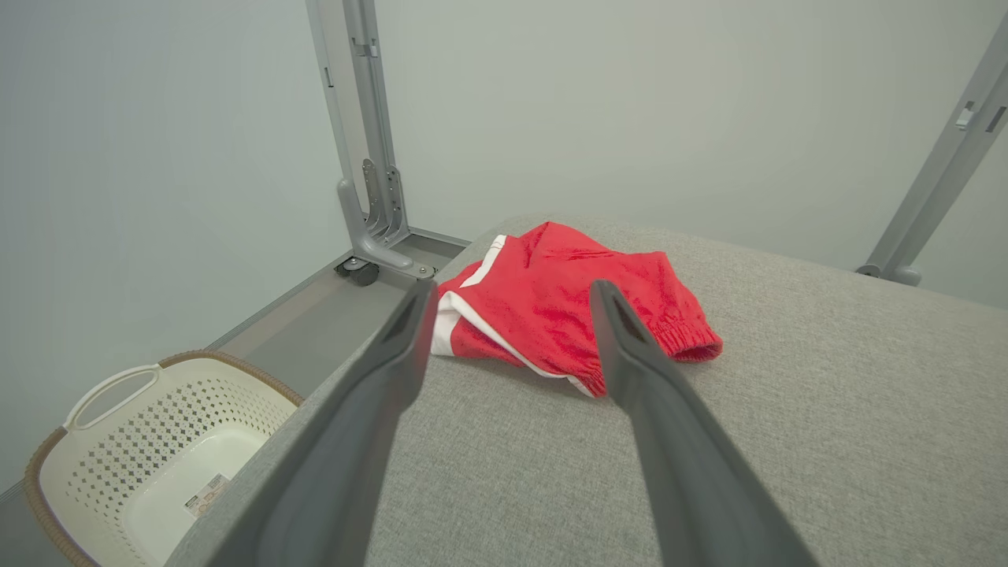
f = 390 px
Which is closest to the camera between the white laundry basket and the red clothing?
The red clothing.
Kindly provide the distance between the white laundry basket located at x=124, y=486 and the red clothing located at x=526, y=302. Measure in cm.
62.7 cm.
